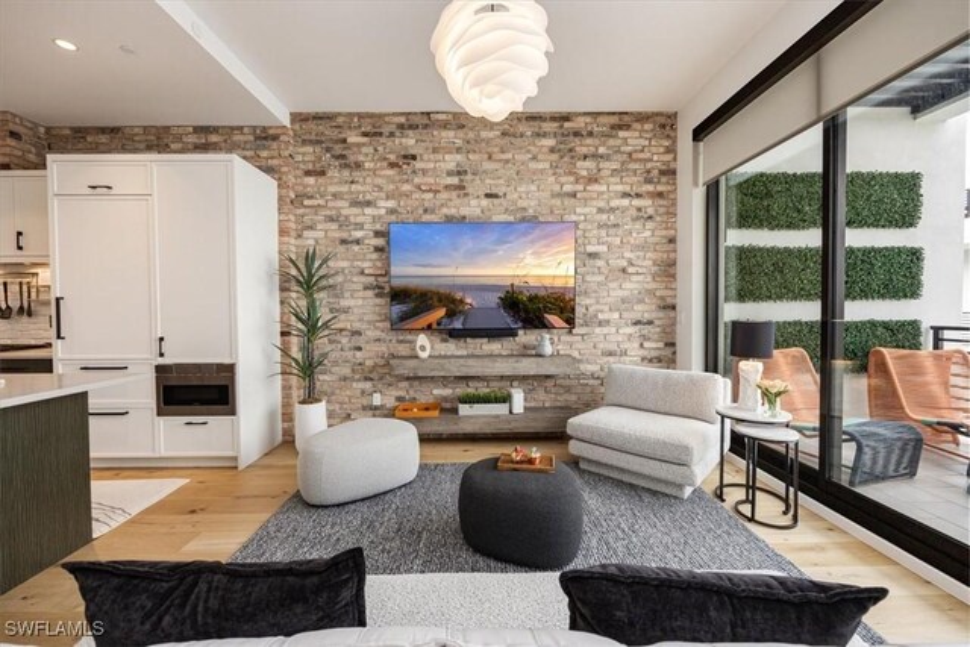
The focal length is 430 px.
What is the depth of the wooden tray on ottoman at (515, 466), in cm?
237.6
